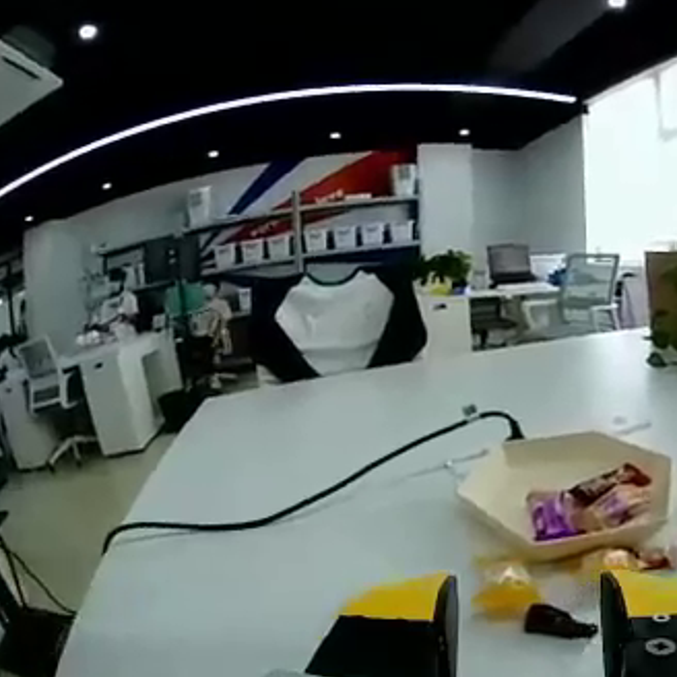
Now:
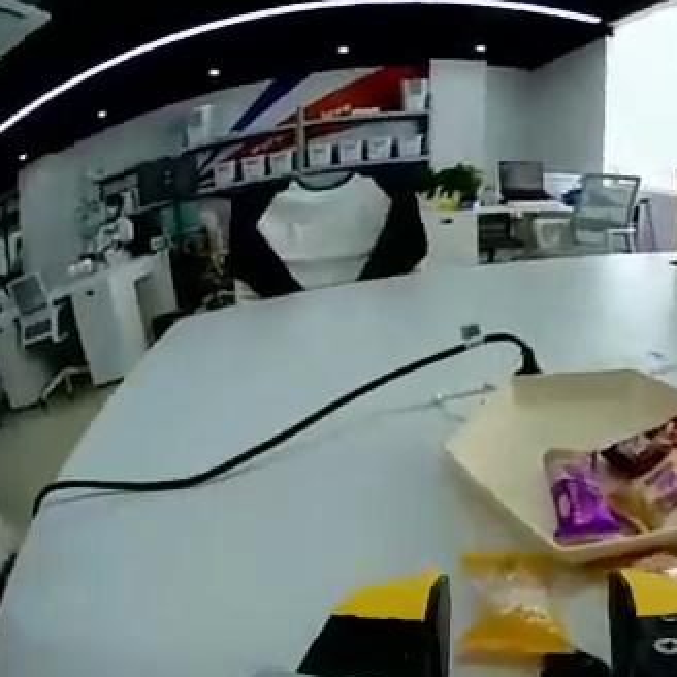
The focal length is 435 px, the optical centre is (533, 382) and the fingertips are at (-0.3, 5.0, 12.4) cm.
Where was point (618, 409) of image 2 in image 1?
[584, 462]
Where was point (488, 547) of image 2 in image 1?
[490, 555]
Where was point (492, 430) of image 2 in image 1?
[490, 479]
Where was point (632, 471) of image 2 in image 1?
[589, 501]
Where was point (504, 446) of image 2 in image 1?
[500, 490]
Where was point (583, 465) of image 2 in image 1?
[554, 498]
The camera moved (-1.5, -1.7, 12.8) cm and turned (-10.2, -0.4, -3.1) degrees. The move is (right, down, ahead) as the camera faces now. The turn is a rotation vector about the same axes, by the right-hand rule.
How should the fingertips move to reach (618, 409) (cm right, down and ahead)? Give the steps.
Same point in image 1: (584, 462)
Lens distortion: small
Corrected for the turn = (584, 462) rotated by (10.2, 0.4, 3.1) degrees = (584, 386)
Shift in x = 584 - 618 = -34 px
Pixels from centre = 584 - 533 = 51 px
Depth = (focal length * move right - pixels from centre * move ahead) / shift = (435 * (-1.5) - 51 * 12.8) / (-34) = (-652.5 - 652.8) / (-34) = -1305.3 / (-34) = 38.4 cm
Right of the camera = (x - centre x) * depth / focal length = (618 - 533) * 38.4 / 435 = 7.5 cm
Down from the camera = (y - centre y) * depth / focal length = (409 - 382) * 38.4 / 435 = 2.4 cm
Offset = (right, down, depth) - fingertips = (7.5, 2.4, 38.4) - (-0.3, 5.0, 12.4) = (7.8, -2.6, 26.0) cm
Between the fingers? no
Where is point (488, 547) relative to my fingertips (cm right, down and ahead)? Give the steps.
Same point in image 1: (490, 555)
Lens distortion: small
Corrected for the turn = (490, 555) rotated by (10.2, 0.4, 3.1) degrees = (488, 468)
Shift in y = 468 - 547 = -79 px
Pixels from centre = 468 - 382 = 86 px
Depth = (focal length * move down - pixels from centre * move ahead) / shift = (435 * (-1.7) - 86 * 12.8) / (-79) = (-739.5 - 1100.8) / (-79) = -1840.3 / (-79) = 23.3 cm
Right of the camera: about -2.6 cm
Down from the camera: about 9.4 cm
Offset = (right, down, depth) - fingertips = (-2.6, 9.4, 23.3) - (-0.3, 5.0, 12.4) = (-2.3, 4.4, 10.9) cm
Between the fingers? no
